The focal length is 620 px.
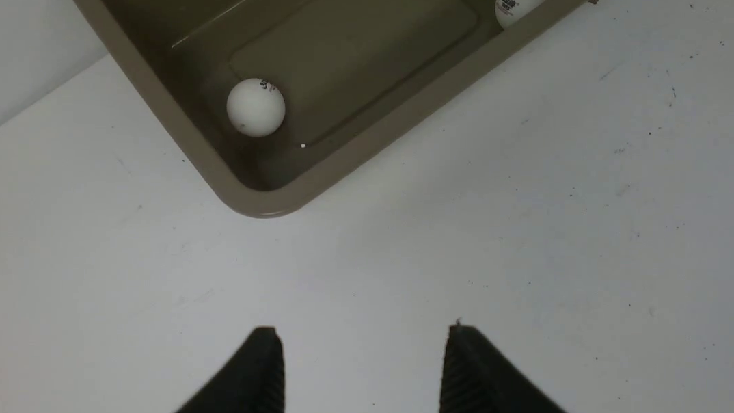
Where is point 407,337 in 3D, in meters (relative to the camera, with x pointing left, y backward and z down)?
(-0.026, -0.391, 0.083)

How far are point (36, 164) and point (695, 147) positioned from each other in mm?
464

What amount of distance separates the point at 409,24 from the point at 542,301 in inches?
9.00

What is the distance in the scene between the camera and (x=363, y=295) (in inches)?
15.79

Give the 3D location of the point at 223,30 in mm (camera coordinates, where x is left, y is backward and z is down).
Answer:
(110, -475, -135)

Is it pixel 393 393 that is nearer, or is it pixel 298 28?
pixel 393 393

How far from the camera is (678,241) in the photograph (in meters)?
0.413

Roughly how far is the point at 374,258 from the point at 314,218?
1.96 inches

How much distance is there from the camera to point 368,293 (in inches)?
15.80

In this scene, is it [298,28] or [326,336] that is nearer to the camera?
[326,336]

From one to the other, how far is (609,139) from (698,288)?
4.53 inches

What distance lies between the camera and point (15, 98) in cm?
44.6

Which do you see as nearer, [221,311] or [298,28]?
[221,311]

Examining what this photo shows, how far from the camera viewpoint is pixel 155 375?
0.383 metres

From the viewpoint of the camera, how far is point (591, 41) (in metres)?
0.471

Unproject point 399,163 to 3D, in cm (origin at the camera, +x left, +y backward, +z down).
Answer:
(-2.3, -43.6, -3.0)

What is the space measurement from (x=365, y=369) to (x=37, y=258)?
23.3 cm

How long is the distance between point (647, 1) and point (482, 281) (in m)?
0.260

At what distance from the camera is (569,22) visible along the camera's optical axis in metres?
0.477

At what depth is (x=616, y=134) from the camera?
442 mm

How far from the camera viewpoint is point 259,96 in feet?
1.350
